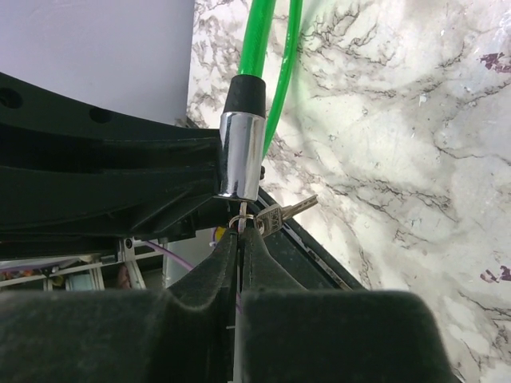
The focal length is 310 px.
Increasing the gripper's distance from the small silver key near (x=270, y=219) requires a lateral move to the left.
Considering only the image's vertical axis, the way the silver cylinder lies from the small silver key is up.
